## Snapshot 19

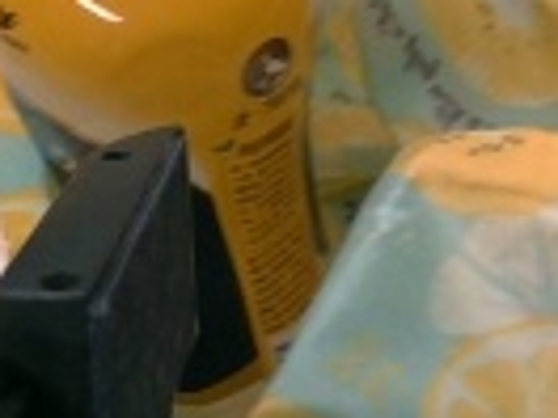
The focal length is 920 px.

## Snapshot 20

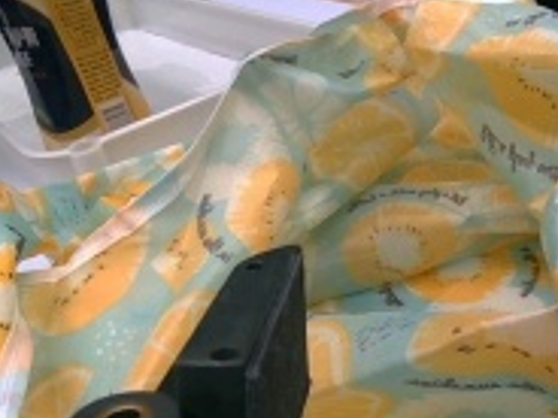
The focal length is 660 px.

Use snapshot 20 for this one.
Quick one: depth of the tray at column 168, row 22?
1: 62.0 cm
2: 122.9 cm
1
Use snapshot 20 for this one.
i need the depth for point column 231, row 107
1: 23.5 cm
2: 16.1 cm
1
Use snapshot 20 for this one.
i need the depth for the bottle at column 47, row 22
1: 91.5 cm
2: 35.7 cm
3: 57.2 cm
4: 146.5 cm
2
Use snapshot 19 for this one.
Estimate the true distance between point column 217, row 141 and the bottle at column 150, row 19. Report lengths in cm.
2.6 cm
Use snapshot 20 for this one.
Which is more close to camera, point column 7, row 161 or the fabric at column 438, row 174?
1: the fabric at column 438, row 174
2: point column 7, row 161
1
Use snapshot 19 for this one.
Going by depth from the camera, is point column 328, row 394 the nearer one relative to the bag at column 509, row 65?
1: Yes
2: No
1
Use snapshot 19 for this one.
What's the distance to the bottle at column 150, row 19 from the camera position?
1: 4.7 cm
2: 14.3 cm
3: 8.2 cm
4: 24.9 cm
2
